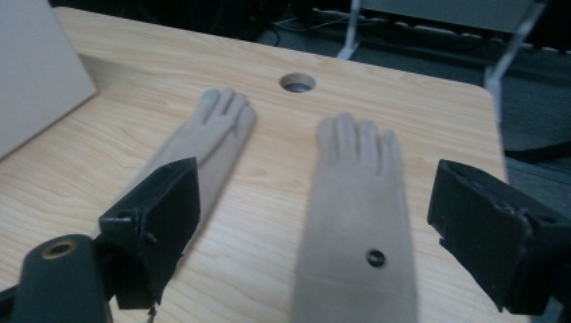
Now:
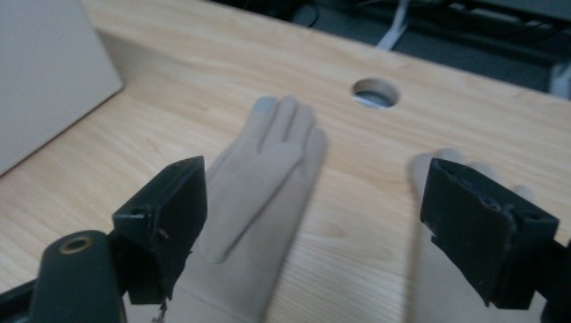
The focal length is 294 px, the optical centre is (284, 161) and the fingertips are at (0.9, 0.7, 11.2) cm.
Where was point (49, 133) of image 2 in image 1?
[39, 127]
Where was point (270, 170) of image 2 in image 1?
[210, 134]
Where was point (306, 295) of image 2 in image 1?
[236, 211]
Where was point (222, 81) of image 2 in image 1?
[178, 82]
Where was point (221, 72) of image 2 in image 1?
[177, 76]
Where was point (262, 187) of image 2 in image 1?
[204, 146]
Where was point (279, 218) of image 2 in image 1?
[217, 165]
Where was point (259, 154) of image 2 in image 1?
[203, 125]
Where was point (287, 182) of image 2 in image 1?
[223, 142]
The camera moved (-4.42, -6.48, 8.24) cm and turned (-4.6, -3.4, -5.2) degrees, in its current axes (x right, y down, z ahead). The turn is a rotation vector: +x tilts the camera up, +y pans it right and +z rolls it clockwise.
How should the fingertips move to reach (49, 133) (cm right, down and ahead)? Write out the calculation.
In image 1: (39, 127)
Lens distortion: small
Corrected for the turn = (39, 127) rotated by (4.6, 3.4, 5.2) degrees = (69, 84)
Shift in y = 84 − 133 = -49 px
Pixels from centre = 84 − 161 = -77 px
Depth = (focal length × move down − pixels from centre × move ahead) / shift = (294 × (-6.48) − (-77) × 8.24) / (-49) = (-1905.12 − (-634.48)) / (-49) = -1270.64 / (-49) = 25.9 cm
Right of the camera ≈ -21.0 cm
Down from the camera ≈ -2.4 cm
From the fingertips = (right, down, depth) − fingertips = (-21.0, -2.4, 25.9) − (0.9, 0.7, 11.2) = (-21.9, -3.1, 14.7) cm
If I closed now, would that point be between the fingertips? no
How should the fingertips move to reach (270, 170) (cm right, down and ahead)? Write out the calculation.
In image 1: (210, 134)
Lens distortion: small
Corrected for the turn = (210, 134) rotated by (4.6, 3.4, 5.2) degrees = (231, 105)
Shift in y = 105 − 170 = -65 px
Pixels from centre = 105 − 161 = -56 px
Depth = (focal length × move down − pixels from centre × move ahead) / shift = (294 × (-6.48) − (-56) × 8.24) / (-65) = (-1905.12 − (-461.44)) / (-65) = -1443.68 / (-65) = 22.2 cm
Right of the camera = (x − centre x) × depth / focal length = (270 − 284) × 22.2 / 294 = -1.1 cm
Down from the camera = (y − centre y) × depth / focal length = (170 − 161) × 22.2 / 294 = 0.7 cm
From the fingertips = (right, down, depth) − fingertips = (-1.1, 0.7, 22.2) − (0.9, 0.7, 11.2) = (-2.0, 0.0, 11.0) cm
If I closed now, would that point be between the fingertips? no
